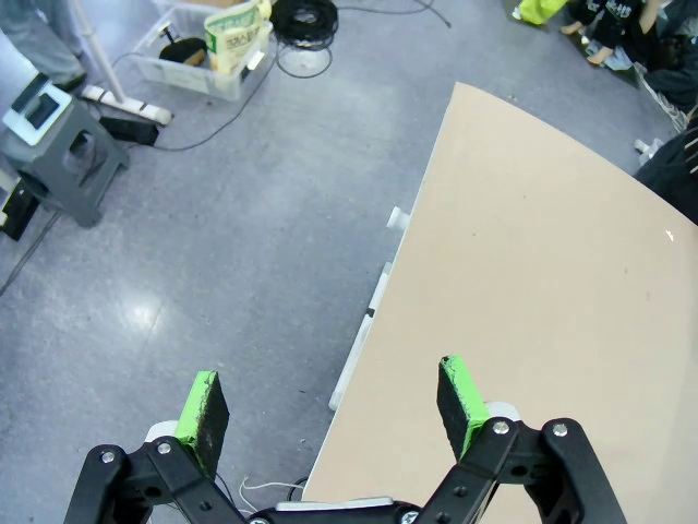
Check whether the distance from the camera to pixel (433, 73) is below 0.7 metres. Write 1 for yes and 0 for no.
0
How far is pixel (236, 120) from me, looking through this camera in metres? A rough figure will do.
Somewhere near 1.5 metres.
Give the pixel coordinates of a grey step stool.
(55, 130)
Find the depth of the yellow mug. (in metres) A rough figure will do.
I can't see the yellow mug here.
